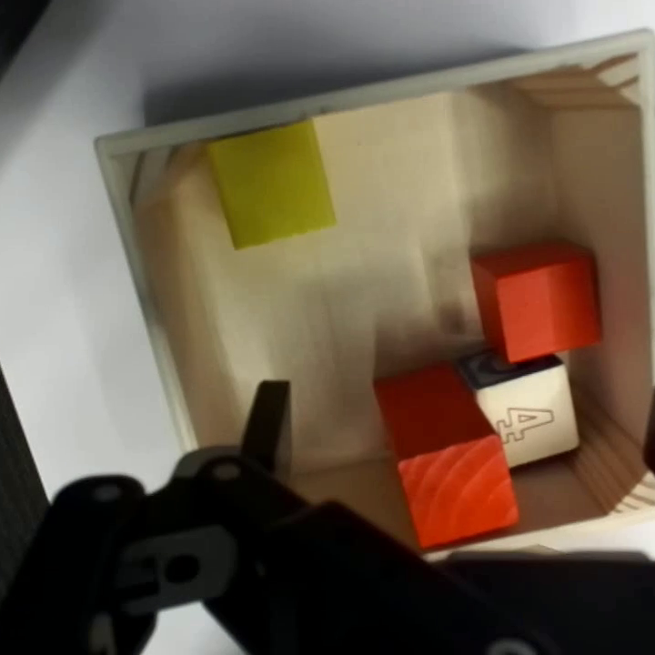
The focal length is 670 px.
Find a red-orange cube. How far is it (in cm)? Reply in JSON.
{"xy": [531, 278], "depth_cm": 19.9}
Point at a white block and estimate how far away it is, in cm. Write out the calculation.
Position in the image: (519, 389)
Edge pixels: (510, 364), (537, 459)
Span in pixels = √((537 - 510)² + (459 - 364)²) = 99 px
Physical span ≈ 3.3 cm
Distance from the camera = focal length × physical span / span in pixels = 670 × 3.3 / 99 = 22.3 cm
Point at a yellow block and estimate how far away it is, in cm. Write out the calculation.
Position in the image: (265, 162)
Edge pixels: (220, 196), (323, 171)
Span in pixels = √((323 - 220)² + (196 - 171)²) = 106 px
Physical span ≈ 2.9 cm
Distance from the camera = focal length × physical span / span in pixels = 670 × 2.9 / 106 = 18.3 cm
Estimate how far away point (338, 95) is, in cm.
16.2
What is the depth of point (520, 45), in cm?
20.9
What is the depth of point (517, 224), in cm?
22.5
